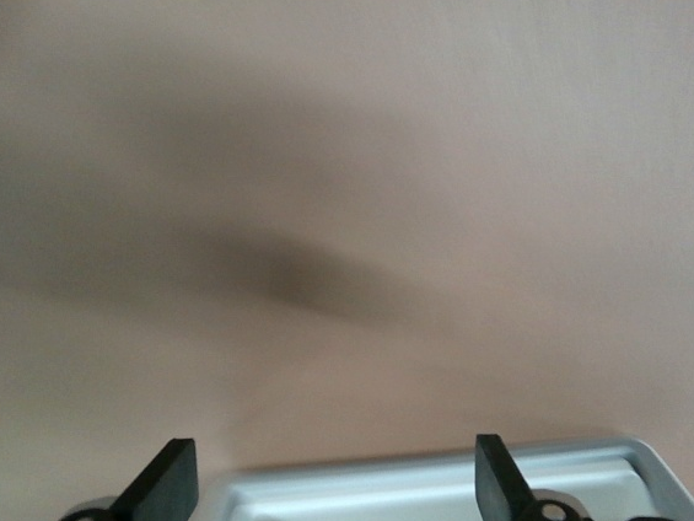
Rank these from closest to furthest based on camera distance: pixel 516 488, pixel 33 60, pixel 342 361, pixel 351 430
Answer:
pixel 516 488 < pixel 33 60 < pixel 342 361 < pixel 351 430

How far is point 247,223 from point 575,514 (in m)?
0.202

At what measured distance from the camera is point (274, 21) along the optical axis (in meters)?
0.218

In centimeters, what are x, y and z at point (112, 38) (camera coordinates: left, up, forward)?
(10.8, 10.3, 22.5)

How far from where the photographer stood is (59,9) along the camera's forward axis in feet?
0.726

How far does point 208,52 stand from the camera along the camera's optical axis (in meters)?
0.225

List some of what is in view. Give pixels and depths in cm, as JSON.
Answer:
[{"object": "drawer", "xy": [439, 508], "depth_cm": 29.4}]

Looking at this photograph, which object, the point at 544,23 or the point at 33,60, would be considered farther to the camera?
the point at 33,60

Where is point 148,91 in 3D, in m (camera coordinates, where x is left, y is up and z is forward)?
(0.096, 0.081, 0.233)

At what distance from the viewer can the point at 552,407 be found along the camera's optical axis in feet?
0.963

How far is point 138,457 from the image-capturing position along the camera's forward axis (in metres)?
0.330

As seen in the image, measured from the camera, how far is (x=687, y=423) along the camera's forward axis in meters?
0.294

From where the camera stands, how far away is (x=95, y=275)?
275 millimetres

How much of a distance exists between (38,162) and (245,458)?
21.8cm

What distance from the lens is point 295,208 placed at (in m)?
0.252

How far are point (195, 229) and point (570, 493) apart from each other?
273 mm

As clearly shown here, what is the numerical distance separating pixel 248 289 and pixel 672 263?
9.26 inches

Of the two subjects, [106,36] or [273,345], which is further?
[273,345]
